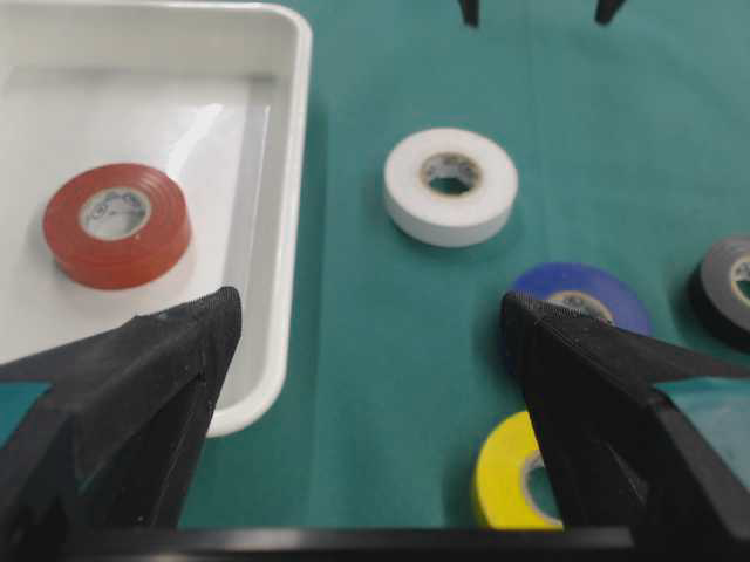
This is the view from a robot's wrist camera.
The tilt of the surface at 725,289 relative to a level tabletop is 3 degrees.
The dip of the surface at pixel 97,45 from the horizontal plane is 81 degrees.
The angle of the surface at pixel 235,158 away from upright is 90 degrees.
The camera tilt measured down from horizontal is 55 degrees.
